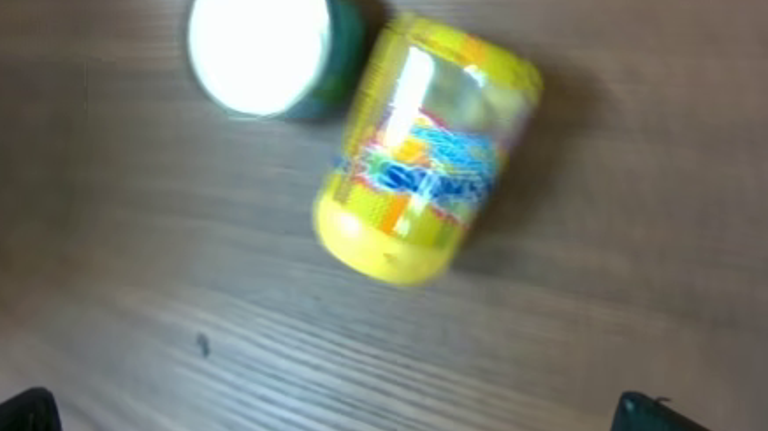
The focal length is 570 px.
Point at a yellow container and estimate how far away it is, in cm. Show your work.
Pixel: (449, 95)
Opposite edges: (375, 277), (471, 37)
Span in the image = sqrt((471 - 375)^2 + (277 - 37)^2) = 258 px
True span: about 9.2 cm
Distance = focal length * true span / span in the image = 570 * 9.2 / 258 = 20.3 cm
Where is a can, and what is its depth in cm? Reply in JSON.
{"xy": [273, 21], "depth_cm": 24.8}
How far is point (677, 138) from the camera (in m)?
0.206
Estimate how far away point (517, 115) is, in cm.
19.8
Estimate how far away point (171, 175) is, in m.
0.332
